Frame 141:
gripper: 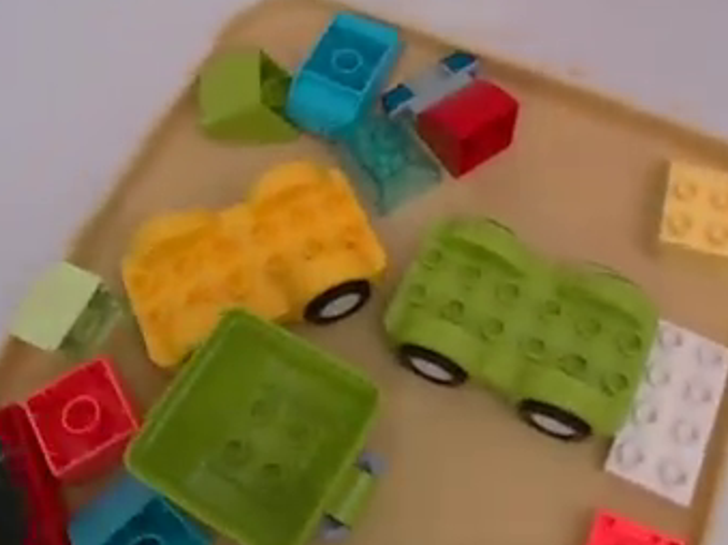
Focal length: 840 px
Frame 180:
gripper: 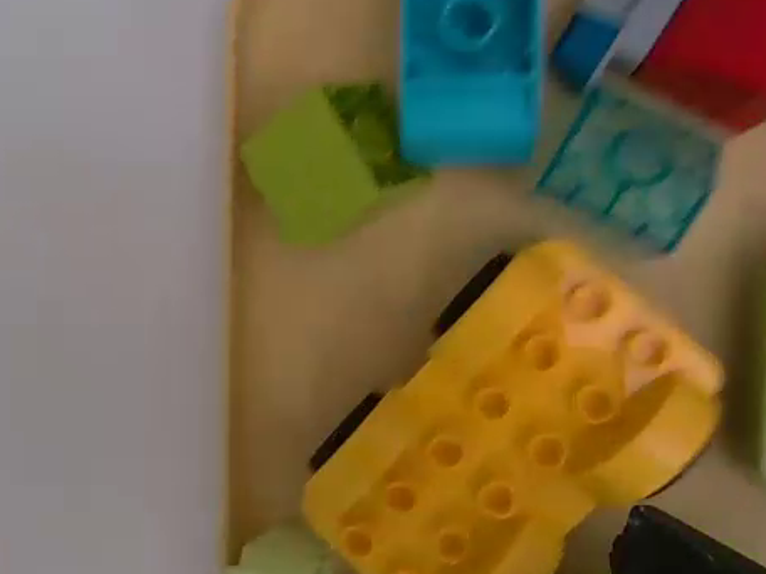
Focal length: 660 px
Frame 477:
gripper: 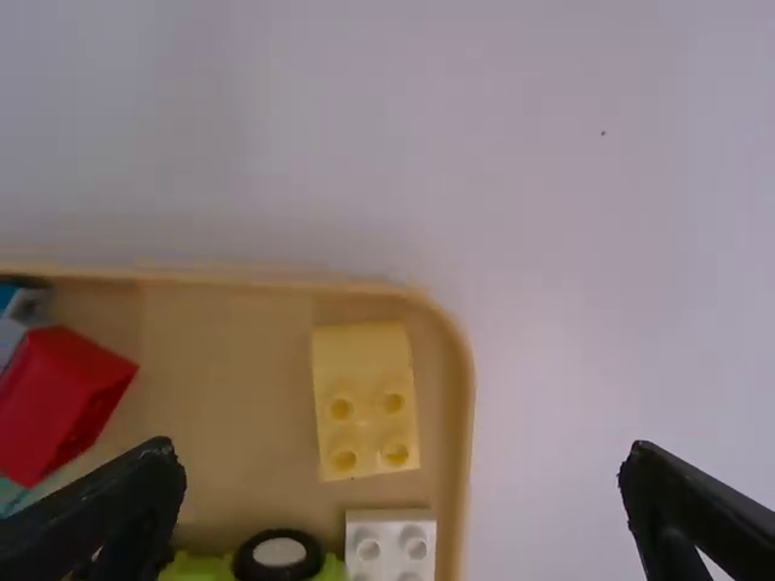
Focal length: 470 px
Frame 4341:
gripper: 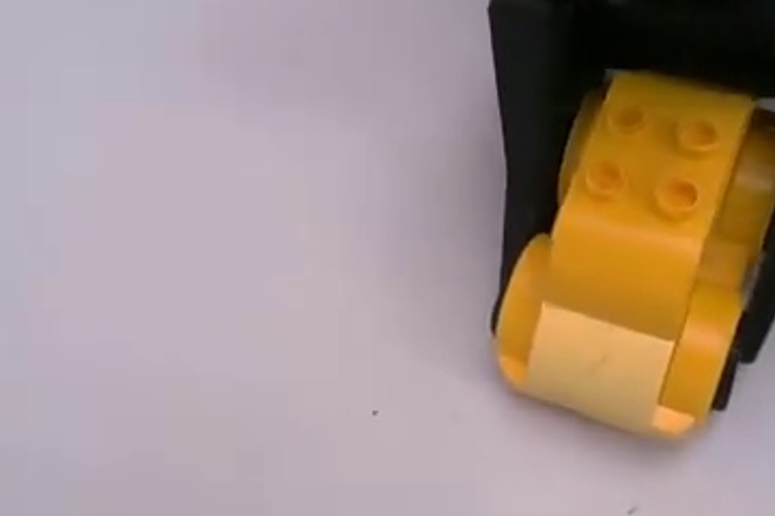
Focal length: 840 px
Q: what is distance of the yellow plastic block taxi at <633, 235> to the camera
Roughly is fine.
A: around 19 cm
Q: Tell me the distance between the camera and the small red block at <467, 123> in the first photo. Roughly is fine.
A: around 35 cm
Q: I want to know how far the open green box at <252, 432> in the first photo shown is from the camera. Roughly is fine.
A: around 30 cm
